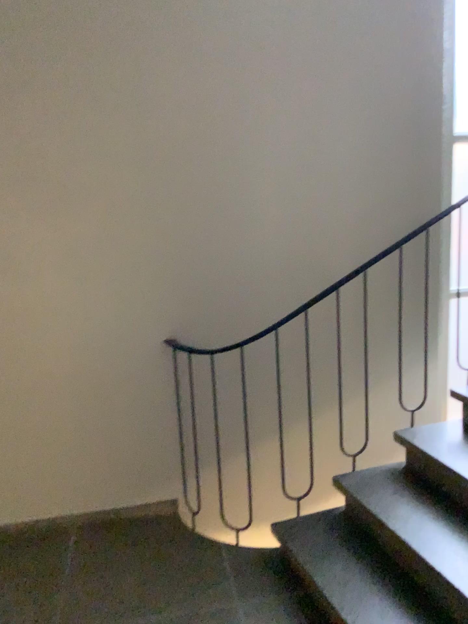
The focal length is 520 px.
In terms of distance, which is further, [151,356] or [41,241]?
[151,356]

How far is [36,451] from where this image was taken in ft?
8.04

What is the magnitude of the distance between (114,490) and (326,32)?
2.42 meters

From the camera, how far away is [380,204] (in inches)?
103

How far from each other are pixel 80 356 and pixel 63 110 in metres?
1.10

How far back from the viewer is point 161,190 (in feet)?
7.80

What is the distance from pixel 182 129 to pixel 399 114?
1.08 metres

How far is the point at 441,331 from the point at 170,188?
1.46 m

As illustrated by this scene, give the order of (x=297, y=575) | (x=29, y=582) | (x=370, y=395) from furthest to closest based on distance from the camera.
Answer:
(x=370, y=395)
(x=29, y=582)
(x=297, y=575)

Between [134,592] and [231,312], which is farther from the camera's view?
[231,312]

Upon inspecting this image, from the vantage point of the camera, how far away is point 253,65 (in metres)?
2.37

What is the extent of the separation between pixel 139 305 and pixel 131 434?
25.4 inches

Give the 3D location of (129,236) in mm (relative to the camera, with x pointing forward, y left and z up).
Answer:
(2383, 480, 318)

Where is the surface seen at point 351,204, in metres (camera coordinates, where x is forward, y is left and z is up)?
(2.57, -0.59, 0.50)

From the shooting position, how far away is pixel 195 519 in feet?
8.63

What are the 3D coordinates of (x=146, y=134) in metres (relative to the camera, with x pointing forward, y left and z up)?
(2.32, 0.39, 0.77)

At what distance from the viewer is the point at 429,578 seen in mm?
1755

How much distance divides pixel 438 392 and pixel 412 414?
0.17 metres

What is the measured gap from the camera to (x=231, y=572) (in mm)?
2127

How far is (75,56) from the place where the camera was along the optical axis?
7.29 feet

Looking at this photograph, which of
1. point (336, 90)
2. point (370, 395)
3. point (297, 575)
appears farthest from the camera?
point (370, 395)

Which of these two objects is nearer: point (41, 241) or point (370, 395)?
point (41, 241)

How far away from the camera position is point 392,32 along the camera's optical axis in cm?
247
